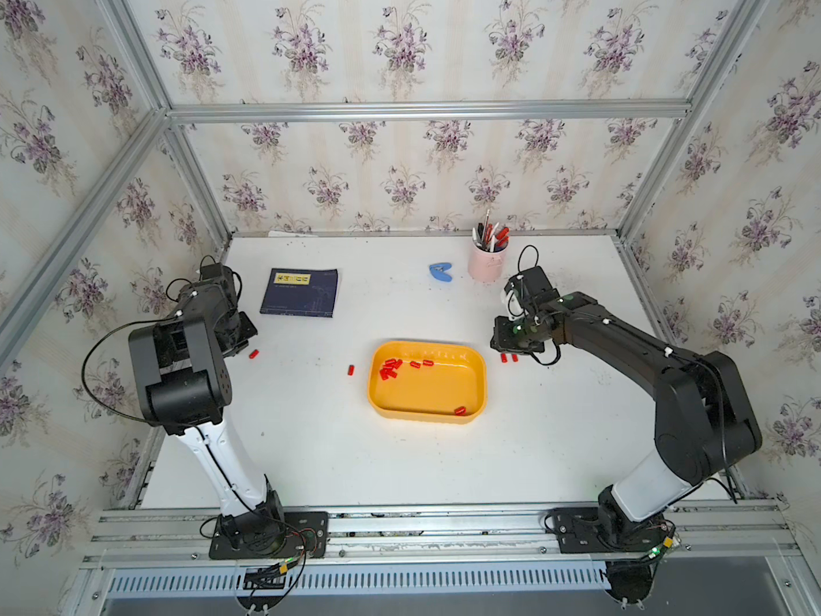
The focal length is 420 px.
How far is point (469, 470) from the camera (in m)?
0.834
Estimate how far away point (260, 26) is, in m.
0.851
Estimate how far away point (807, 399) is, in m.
0.740
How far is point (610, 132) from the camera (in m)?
1.041
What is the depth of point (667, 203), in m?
1.114
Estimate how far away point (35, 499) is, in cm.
64.5
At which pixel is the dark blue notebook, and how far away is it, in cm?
(288, 290), 107.8 cm
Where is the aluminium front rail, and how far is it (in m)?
(707, 532), 0.758 m
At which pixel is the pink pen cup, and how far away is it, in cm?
(484, 267), 107.7 cm
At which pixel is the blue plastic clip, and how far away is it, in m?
(438, 269), 1.128 m
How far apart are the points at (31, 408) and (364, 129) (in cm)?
82.5
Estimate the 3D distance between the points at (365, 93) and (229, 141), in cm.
36.1
